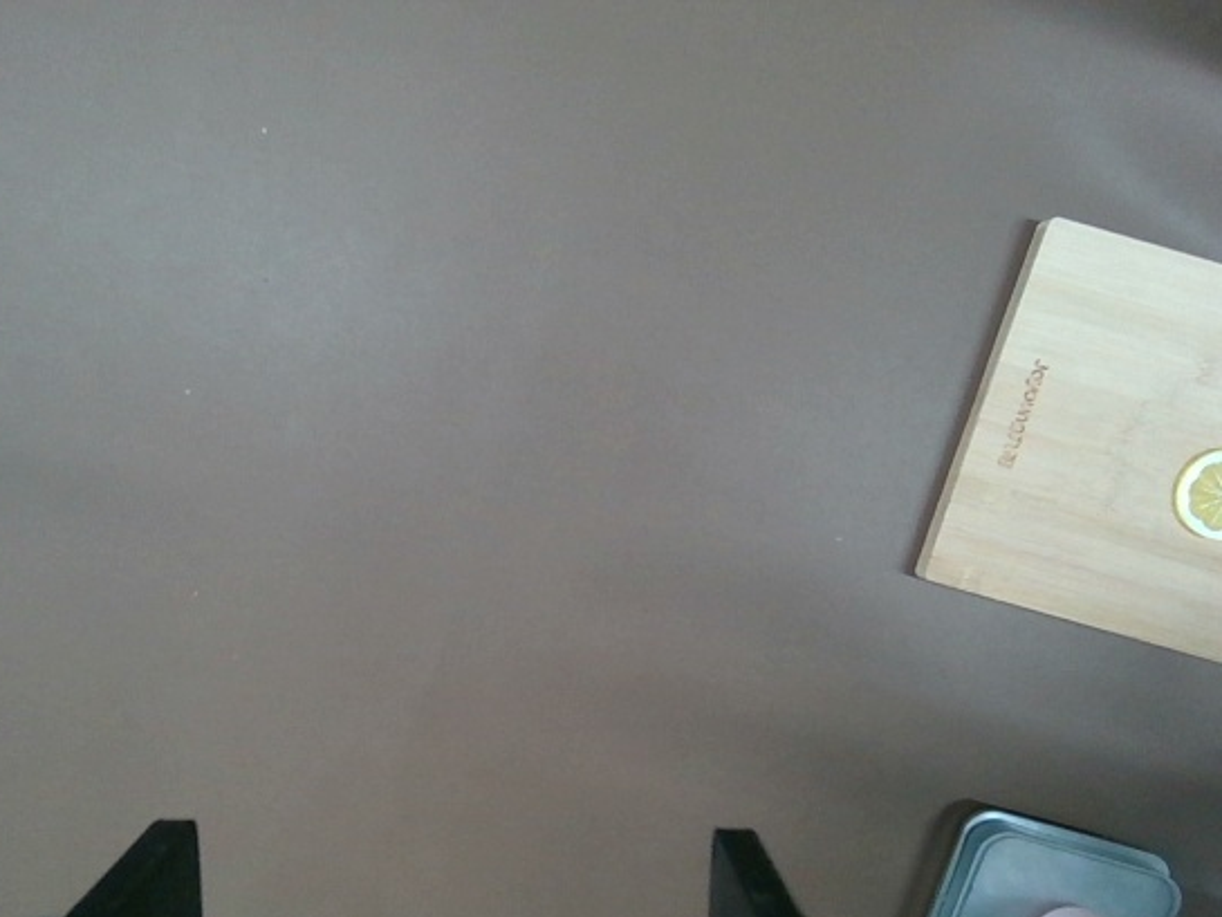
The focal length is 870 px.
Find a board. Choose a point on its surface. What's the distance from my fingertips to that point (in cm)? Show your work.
Where the fingertips would meet: pixel (457, 876), depth ≈ 16.4 cm
Board: pixel (1066, 516), depth ≈ 56.9 cm
Forward = object depth − fingertip depth = 56.9 − 16.4 = 40.5 cm
Right of the fingertips ≈ 37.7 cm
Down from the fingertips ≈ -8.3 cm
Straight-line distance = √(forward² + right² + down²) = √(40.5² + 37.7² + (-8.3)²) = 56.0 cm
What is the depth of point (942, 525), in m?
0.58
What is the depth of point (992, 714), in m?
0.60
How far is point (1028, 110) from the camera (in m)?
0.55
